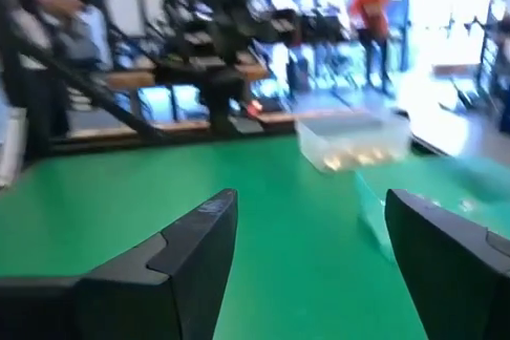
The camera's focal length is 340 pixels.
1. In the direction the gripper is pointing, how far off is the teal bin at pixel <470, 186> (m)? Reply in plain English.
Counting only the direction the gripper points, the teal bin at pixel <470, 186> is ahead of the jaw tips by 0.319 m.
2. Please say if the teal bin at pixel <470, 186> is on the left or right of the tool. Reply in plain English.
Compared with the jaws, the teal bin at pixel <470, 186> is off to the right.
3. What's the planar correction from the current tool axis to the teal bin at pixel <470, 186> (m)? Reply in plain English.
The sideways and vertical offset from the gripper's axis to the teal bin at pixel <470, 186> is 0.235 m to the right and 0.151 m down.
